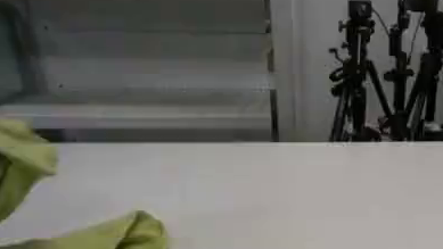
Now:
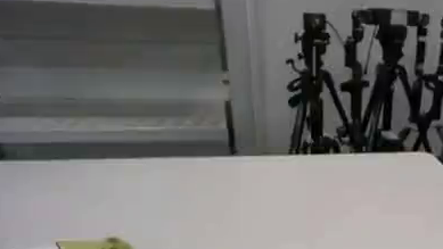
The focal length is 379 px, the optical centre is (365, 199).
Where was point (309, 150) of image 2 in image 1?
[350, 139]
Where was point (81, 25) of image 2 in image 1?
[136, 16]
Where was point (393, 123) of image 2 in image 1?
[436, 114]
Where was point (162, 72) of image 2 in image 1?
[209, 61]
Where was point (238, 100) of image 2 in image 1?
[282, 90]
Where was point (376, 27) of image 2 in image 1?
[422, 15]
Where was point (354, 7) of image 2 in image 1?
out of view
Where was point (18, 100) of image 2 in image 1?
[80, 89]
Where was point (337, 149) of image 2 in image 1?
[378, 139]
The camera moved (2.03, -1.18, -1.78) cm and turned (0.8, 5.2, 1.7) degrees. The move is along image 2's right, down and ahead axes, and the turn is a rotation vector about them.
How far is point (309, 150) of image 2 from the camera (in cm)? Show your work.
Same point in image 1: (350, 139)
Lens distortion: small
With the camera's turn undone = (350, 139) rotated by (-0.8, -5.2, -1.7) degrees = (314, 145)
Shift in x = 314 - 309 = 5 px, too small to triangulate
Depth by eye: about 129.9 cm
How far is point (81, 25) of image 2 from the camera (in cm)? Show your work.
Same point in image 1: (136, 16)
Lens distortion: too large to triangulate
Depth by eye: about 129.6 cm
